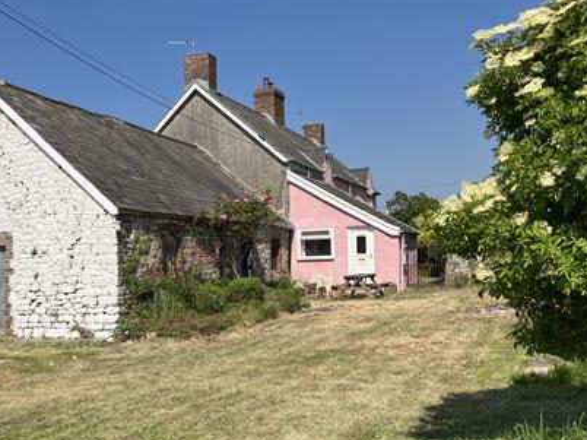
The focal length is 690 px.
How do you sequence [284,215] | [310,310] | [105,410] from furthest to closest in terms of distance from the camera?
1. [284,215]
2. [310,310]
3. [105,410]

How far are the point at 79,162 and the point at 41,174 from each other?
897 millimetres

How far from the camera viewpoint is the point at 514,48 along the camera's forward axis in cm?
504

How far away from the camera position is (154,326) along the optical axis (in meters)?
15.2

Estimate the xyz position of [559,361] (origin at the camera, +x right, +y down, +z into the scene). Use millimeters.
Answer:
(3706, 1978, 9755)

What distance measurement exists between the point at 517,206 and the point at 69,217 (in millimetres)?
12587

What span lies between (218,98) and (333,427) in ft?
77.2

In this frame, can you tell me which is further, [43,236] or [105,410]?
[43,236]

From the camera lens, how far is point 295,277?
27.7m

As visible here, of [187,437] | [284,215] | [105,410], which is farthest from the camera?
[284,215]

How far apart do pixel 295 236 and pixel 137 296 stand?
13129mm

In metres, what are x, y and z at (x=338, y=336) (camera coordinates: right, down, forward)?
(0.92, 2.43, 14.35)

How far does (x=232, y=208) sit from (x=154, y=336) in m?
6.11

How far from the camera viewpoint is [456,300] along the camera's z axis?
22254mm

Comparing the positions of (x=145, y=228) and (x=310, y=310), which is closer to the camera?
(x=145, y=228)

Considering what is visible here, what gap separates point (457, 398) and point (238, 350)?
5.55m

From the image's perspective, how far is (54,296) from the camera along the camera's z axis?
15.4 meters

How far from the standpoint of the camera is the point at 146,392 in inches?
362

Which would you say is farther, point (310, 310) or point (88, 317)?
point (310, 310)

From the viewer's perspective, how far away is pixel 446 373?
1001 centimetres

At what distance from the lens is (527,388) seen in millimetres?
8483

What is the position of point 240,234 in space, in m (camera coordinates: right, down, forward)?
(-1.62, 0.45, 20.93)

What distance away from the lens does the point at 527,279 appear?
4.69 m
